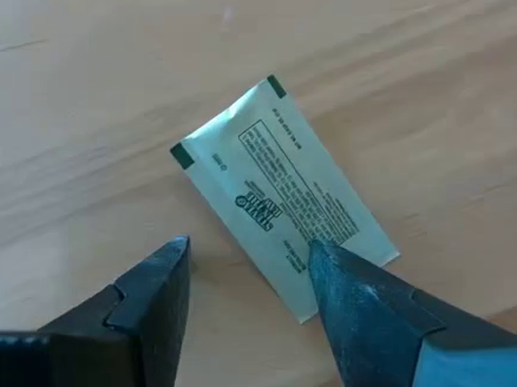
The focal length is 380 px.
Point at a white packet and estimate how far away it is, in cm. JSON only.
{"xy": [255, 159], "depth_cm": 10.4}
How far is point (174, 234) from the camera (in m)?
0.11
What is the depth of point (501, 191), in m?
0.11
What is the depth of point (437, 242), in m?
0.11
